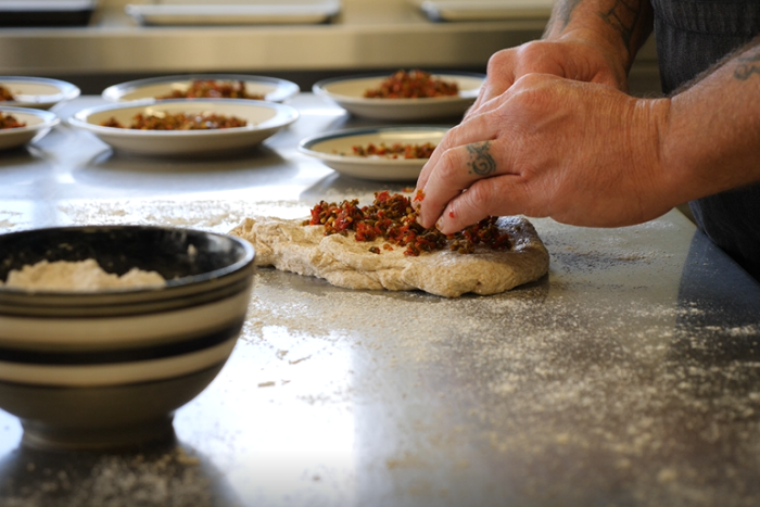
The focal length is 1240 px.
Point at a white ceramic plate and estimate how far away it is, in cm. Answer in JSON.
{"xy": [188, 140], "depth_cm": 102.4}
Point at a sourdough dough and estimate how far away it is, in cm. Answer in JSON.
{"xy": [393, 262], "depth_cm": 73.3}
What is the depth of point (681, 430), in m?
0.561
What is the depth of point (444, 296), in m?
0.711
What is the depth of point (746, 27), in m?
0.752
